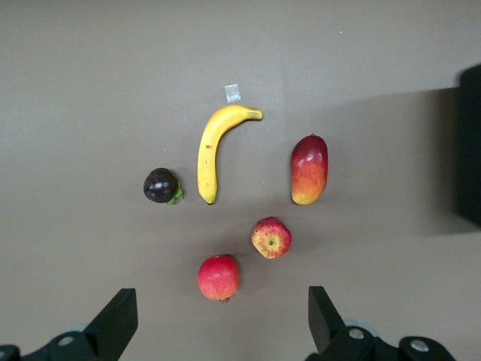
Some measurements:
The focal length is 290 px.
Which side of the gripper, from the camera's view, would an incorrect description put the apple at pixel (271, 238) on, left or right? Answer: left
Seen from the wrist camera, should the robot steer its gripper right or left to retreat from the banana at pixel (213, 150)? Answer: right
